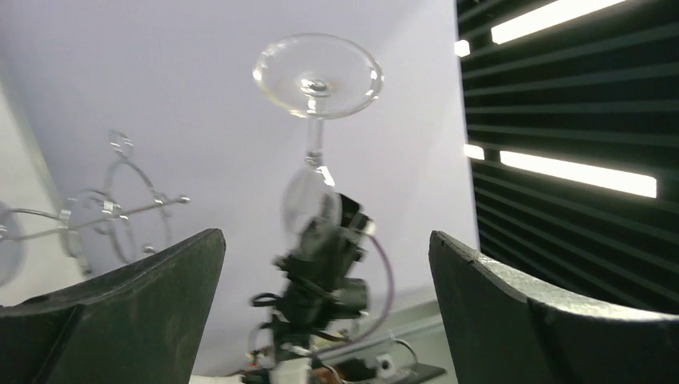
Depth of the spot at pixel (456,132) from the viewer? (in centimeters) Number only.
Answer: 89.0
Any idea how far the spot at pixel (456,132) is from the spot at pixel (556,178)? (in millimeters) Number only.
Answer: 1722
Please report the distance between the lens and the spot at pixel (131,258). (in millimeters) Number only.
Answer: 781
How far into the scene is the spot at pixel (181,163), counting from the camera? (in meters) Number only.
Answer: 0.763
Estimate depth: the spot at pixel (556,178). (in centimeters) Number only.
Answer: 221.2
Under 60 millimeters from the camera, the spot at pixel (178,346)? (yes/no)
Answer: no
